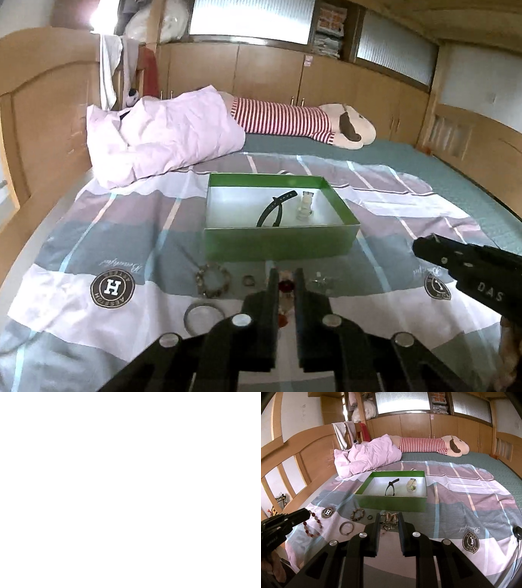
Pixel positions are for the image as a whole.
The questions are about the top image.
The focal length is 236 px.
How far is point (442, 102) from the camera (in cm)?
134.8
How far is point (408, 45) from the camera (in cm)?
120.1
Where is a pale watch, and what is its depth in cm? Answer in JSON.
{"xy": [305, 206], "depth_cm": 50.5}
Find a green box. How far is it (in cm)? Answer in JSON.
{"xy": [277, 242], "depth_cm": 39.1}
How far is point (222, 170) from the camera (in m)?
0.694
